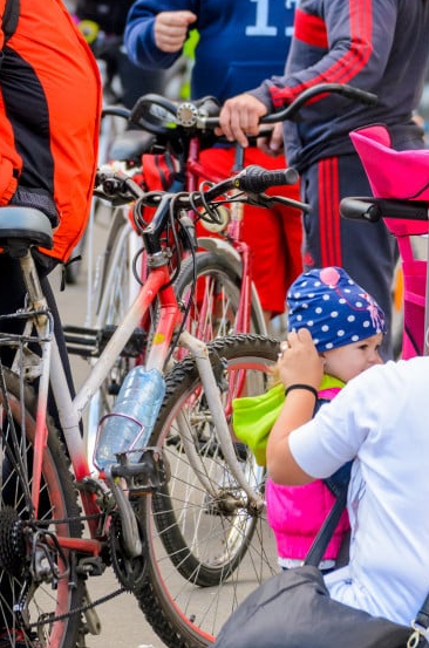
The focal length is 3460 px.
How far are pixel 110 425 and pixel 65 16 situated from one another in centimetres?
91

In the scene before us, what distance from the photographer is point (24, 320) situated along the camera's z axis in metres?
7.47

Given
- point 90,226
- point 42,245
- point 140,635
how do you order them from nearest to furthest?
point 42,245 → point 140,635 → point 90,226

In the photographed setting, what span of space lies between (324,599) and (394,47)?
11.0 feet

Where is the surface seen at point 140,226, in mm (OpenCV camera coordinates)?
(-178, -232, 8255)

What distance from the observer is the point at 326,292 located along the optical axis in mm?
6971

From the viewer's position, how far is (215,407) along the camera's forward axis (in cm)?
814

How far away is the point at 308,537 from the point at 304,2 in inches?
106

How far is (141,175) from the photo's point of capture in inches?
413

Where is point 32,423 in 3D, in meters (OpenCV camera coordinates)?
(-0.38, 0.21, 7.26)

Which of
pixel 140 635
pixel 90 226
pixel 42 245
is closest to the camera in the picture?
pixel 42 245

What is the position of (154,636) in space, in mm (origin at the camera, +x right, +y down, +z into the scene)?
(-147, 765, 8483)

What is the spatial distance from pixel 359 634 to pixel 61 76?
1.62 m

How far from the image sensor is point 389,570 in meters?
6.58

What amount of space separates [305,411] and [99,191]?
169 centimetres

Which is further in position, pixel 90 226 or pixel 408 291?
pixel 90 226

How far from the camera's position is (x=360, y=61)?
357 inches

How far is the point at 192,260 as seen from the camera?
324 inches

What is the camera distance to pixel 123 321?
788cm

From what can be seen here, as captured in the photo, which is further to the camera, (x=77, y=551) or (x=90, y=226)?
(x=90, y=226)

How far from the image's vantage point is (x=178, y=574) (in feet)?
26.8

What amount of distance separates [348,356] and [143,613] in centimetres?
118

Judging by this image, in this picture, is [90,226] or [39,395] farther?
[90,226]
